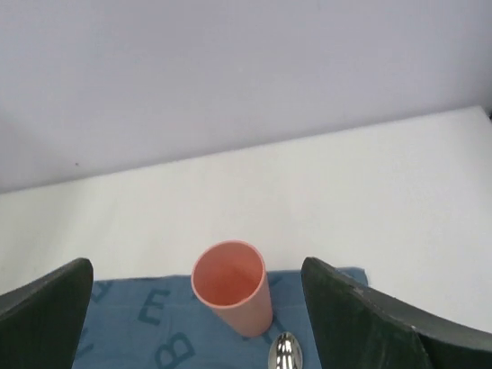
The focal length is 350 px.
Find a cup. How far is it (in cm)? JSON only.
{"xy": [229, 283], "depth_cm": 47.5}
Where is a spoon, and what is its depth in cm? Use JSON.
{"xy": [286, 357], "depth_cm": 42.0}
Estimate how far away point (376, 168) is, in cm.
59.0
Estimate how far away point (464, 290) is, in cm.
42.8
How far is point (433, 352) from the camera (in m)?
0.07
